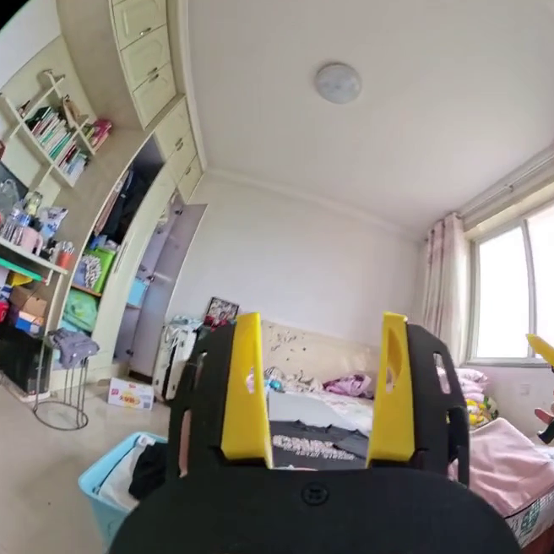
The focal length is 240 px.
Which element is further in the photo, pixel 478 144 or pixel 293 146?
pixel 293 146

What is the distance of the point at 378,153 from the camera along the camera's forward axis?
219.7 cm

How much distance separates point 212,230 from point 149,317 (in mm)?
1249

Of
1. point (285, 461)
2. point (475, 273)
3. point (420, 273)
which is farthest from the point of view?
point (420, 273)

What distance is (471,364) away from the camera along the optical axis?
1.686m

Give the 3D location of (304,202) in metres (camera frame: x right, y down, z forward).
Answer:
(0.344, -1.007, 3.119)

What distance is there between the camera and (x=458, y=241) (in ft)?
7.373

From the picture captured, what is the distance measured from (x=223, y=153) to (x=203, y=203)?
2.277 feet

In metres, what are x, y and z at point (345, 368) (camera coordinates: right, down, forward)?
(0.759, 1.029, 2.453)

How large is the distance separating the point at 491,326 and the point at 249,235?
2.912 m

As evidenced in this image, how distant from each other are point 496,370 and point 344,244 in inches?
89.41

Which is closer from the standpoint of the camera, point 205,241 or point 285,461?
point 285,461

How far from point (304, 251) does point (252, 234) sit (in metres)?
0.671

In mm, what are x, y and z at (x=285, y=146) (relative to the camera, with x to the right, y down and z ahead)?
(52, -1492, 2531)

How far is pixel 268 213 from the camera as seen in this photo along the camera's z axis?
3.012 metres

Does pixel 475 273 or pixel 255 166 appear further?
pixel 255 166

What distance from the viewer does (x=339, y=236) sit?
301.6 cm

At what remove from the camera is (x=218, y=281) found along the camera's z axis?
2.703m

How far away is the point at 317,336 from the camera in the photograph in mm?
2607

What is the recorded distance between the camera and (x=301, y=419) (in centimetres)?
100.4

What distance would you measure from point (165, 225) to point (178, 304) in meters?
0.947

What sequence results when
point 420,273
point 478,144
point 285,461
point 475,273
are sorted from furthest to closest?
point 420,273
point 475,273
point 478,144
point 285,461

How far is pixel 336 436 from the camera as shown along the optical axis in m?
0.791
